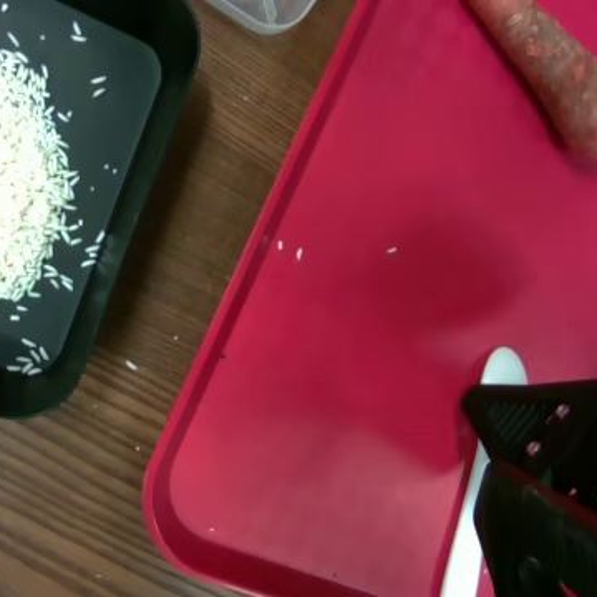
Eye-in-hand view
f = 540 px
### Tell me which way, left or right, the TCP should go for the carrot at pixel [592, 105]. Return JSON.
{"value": "right"}

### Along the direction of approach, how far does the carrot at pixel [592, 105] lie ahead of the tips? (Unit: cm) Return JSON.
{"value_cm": 22.9}

